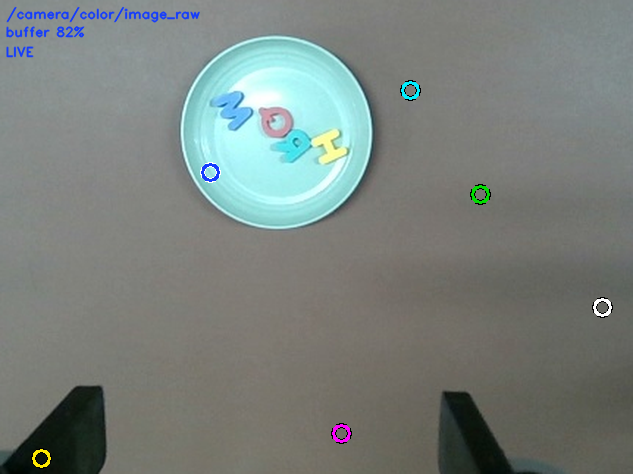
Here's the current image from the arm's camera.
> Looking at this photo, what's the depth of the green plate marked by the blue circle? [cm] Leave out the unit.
60.9
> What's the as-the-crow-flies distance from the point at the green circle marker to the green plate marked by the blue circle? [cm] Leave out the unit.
29.3
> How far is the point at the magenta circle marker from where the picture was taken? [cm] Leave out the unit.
67.9
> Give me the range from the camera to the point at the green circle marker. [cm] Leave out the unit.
61.6
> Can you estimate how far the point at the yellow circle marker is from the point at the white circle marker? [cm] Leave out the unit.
64.1
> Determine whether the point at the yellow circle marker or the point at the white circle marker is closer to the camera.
point at the yellow circle marker
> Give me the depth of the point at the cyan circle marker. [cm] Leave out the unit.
59.6
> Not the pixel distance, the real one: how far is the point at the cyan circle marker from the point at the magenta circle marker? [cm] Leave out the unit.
40.1
